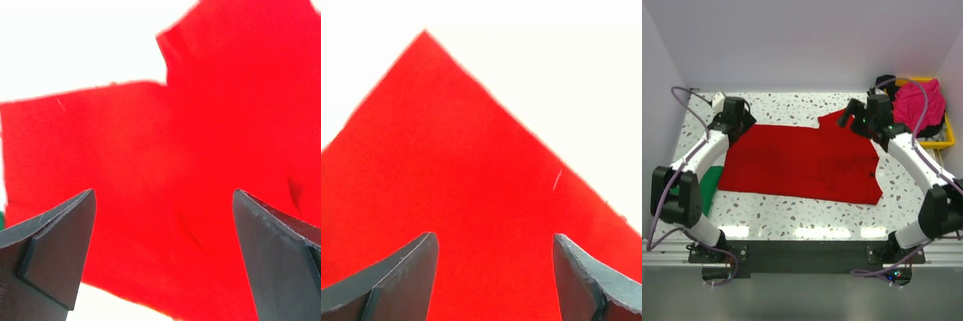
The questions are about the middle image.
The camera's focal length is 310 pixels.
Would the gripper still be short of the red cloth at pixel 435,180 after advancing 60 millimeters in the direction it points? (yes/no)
Yes.
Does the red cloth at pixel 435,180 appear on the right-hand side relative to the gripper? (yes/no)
No.
